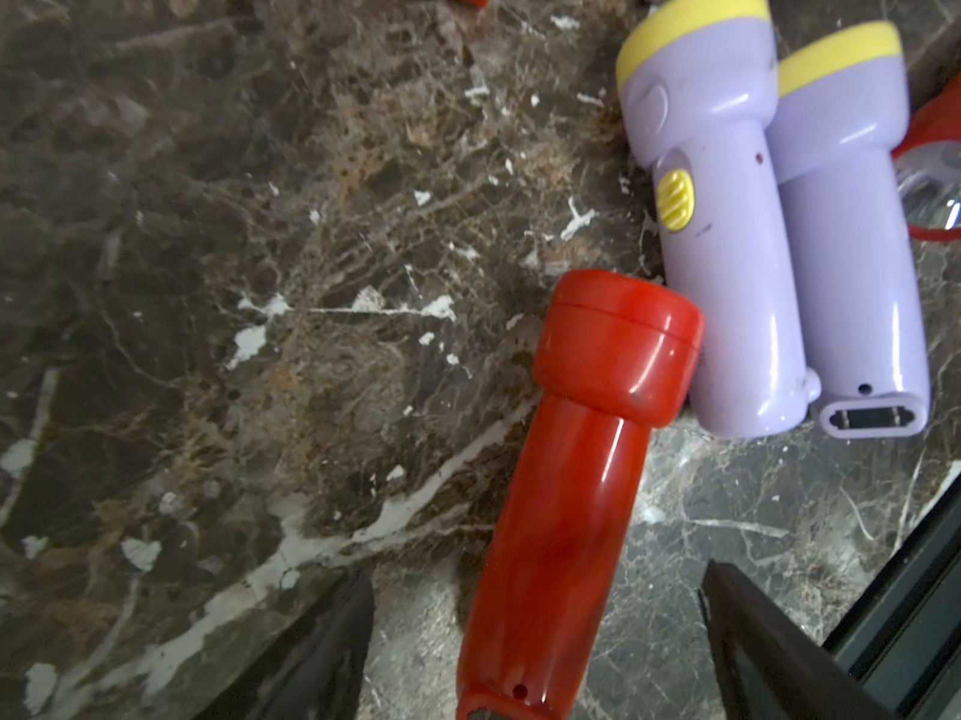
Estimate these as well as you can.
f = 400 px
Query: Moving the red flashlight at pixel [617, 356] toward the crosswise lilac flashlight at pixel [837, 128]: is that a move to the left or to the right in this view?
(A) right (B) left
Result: A
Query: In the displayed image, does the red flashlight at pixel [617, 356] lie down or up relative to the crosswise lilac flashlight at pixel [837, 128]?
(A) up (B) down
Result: B
